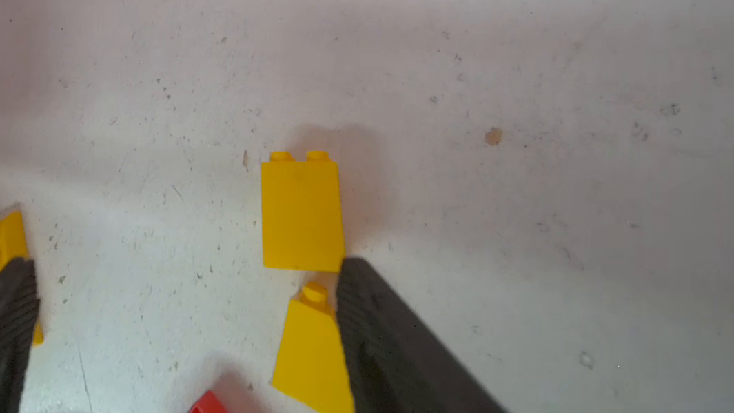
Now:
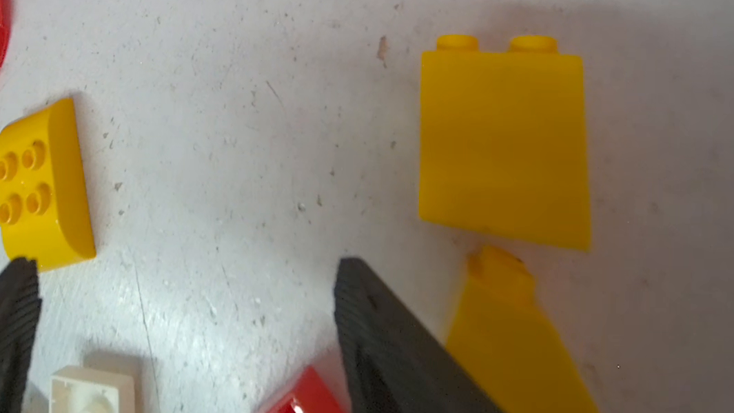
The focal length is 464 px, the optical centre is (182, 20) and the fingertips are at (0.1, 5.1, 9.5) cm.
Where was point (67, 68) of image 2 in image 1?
[16, 185]
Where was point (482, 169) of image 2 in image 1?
[293, 232]
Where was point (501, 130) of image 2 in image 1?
[301, 208]
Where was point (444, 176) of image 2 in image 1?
[275, 239]
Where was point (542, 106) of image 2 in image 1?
[320, 192]
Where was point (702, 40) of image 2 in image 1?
[403, 146]
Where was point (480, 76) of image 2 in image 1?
[291, 176]
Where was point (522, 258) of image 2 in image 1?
[328, 288]
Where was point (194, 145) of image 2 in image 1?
[122, 238]
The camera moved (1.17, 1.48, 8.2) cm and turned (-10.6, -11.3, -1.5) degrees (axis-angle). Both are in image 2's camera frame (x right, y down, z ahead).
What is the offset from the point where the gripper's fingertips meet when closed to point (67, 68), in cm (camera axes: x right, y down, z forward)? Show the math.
In image 1: (16, 185)
Lens distortion: small
Without the rotation = (16, 185) rotated by (10.6, 11.3, 1.5) degrees = (116, 85)
Shift in x = 116 - 67 = 49 px
Pixels from centre = 116 - 182 = -66 px
Depth = (focal length * move right - pixels from centre * move ahead) / shift = (464 * 1.17 - (-66) * 8.2) / 49 = (542.88 - (-541.2)) / 49 = 1084.08 / 49 = 22.1 cm
Right of the camera: about -5.5 cm
Down from the camera: about 2.1 cm
Offset = (right, down, depth) - fingertips = (-5.5, 2.1, 22.1) - (0.1, 5.1, 9.5) = (-5.6, -3.0, 12.6) cm
Is that point where the fingertips would close? no
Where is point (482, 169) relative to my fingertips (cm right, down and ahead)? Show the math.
In image 1: (293, 232)
Lens distortion: small
Without the rotation = (293, 232) rotated by (10.6, 11.3, 1.5) degrees = (380, 149)
Shift in x = 380 - 482 = -102 px
Pixels from centre = 380 - 182 = 198 px
Depth = (focal length * move right - pixels from centre * move ahead) / shift = (464 * 1.17 - 198 * 8.2) / (-102) = (542.88 - 1623.6) / (-102) = -1080.72 / (-102) = 10.6 cm
Right of the camera: about 6.9 cm
Down from the camera: about 3.2 cm
Offset = (right, down, depth) - fingertips = (6.9, 3.2, 10.6) - (0.1, 5.1, 9.5) = (6.8, -1.9, 1.1) cm
Is that point where the fingertips would close? no
